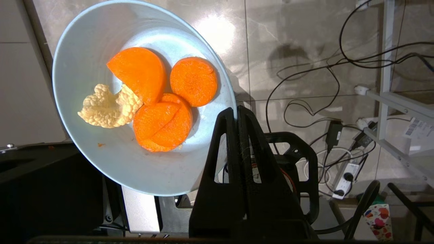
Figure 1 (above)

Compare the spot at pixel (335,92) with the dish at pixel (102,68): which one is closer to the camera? dish at pixel (102,68)
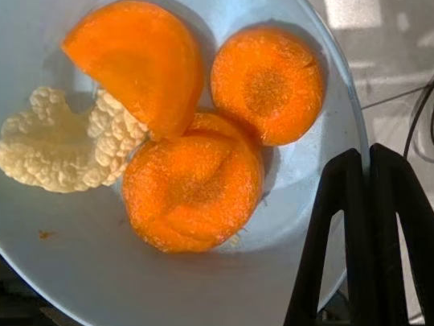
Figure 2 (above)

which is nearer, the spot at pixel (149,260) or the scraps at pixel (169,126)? scraps at pixel (169,126)
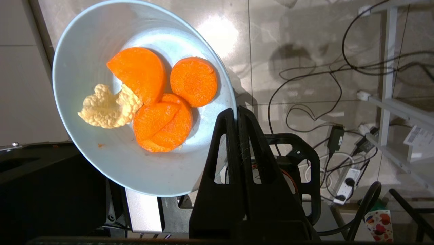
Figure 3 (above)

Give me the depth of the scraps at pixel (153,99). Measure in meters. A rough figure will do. 0.14
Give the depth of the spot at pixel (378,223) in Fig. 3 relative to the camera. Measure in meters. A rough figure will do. 1.08
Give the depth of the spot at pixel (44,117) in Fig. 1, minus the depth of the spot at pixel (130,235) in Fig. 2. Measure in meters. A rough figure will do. 0.85
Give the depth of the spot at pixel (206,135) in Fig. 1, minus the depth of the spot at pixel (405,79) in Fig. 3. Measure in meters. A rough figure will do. -0.75
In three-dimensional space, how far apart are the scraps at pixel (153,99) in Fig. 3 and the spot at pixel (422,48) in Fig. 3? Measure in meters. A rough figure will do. 1.15
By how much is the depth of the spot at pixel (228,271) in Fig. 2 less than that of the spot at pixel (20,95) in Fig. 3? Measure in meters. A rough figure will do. 0.75
